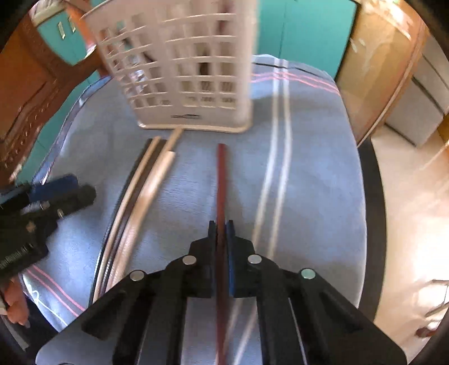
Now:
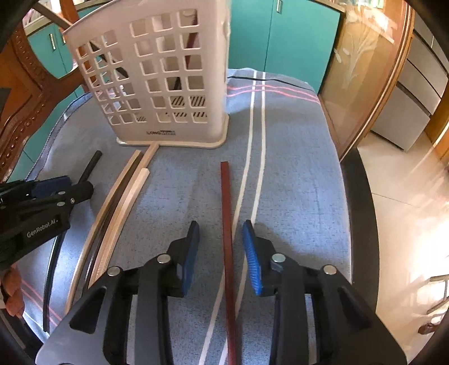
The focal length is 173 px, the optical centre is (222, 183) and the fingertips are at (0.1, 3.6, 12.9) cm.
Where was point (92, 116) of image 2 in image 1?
[110, 100]
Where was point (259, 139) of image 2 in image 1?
[283, 127]
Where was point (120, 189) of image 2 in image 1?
[143, 175]
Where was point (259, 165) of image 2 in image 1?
[284, 153]
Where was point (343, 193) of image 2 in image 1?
[362, 191]
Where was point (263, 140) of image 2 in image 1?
[288, 128]
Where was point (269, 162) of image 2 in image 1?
[293, 150]
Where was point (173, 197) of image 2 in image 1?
[199, 184]
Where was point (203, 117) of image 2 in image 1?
[230, 103]
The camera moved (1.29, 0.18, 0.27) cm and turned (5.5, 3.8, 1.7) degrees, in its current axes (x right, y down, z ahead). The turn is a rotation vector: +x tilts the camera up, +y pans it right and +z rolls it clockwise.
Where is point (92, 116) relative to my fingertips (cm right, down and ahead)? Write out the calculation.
Same point in image 1: (110, 100)
Lens distortion: too large to triangulate
Depth ~ 19.9 cm
Right of the camera ~ -20.4 cm
Down from the camera ~ -10.5 cm
Offset = (right, down, depth) - fingertips = (-20.4, -10.5, 19.9) - (0.1, 3.6, 12.9) = (-20.5, -14.1, 7.0) cm
Between the fingers? no
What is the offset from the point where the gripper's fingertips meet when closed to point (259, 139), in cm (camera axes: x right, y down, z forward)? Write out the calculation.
Same point in image 1: (283, 127)
Lens distortion: small
With the camera's turn undone = (283, 127) rotated by (-5.5, -3.8, -1.7) degrees = (268, 144)
Shift in x = 268 - 259 = 9 px, too small to triangulate
Depth ~ 16.9 cm
Right of the camera ~ 3.8 cm
Down from the camera ~ -4.4 cm
Offset = (right, down, depth) - fingertips = (3.8, -4.4, 16.9) - (0.1, 3.6, 12.9) = (3.7, -8.0, 4.0) cm
Between the fingers? no
